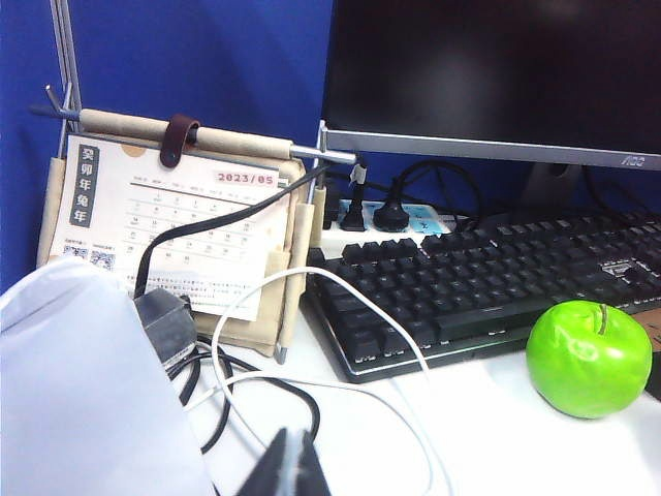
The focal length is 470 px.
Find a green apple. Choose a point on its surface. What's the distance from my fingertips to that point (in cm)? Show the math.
Where the fingertips would meet: pixel (293, 437), depth ≈ 9.5 cm
Green apple: pixel (589, 360), depth ≈ 31.3 cm
Ahead = object depth - fingertip depth = 31.3 - 9.5 = 21.8 cm
Right of the fingertips ≈ 17.5 cm
Down from the fingertips ≈ 3.6 cm
Straight-line distance = sqrt(ahead^2 + right^2 + down^2) = sqrt(21.8^2 + 17.5^2 + 3.6^2) = 28.2 cm
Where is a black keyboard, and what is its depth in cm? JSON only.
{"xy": [484, 284], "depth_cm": 41.2}
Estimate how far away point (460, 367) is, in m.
0.374
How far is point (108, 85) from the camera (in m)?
0.481
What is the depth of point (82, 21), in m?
0.447
